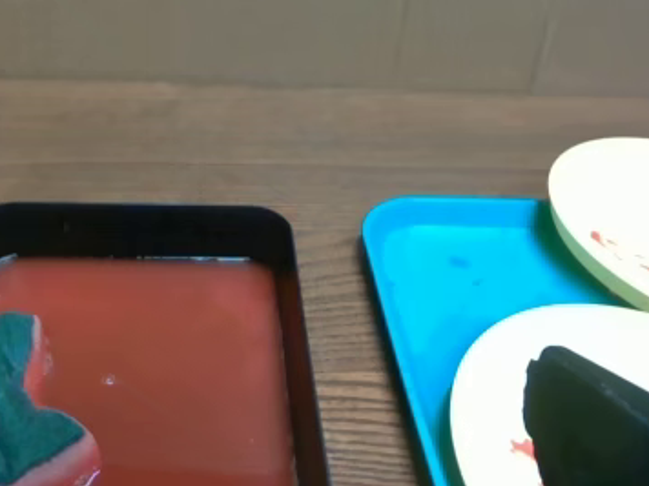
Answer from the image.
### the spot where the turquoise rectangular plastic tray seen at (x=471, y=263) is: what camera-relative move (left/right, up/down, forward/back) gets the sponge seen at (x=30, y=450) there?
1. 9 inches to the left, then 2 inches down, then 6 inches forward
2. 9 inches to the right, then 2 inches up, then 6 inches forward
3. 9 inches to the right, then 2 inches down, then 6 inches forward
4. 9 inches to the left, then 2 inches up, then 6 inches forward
2

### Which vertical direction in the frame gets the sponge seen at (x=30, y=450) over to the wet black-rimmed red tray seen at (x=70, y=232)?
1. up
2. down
1

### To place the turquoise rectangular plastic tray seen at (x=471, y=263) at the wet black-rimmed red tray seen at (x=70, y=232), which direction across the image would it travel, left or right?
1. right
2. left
2

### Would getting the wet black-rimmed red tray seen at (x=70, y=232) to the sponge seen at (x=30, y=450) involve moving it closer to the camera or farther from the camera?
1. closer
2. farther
1

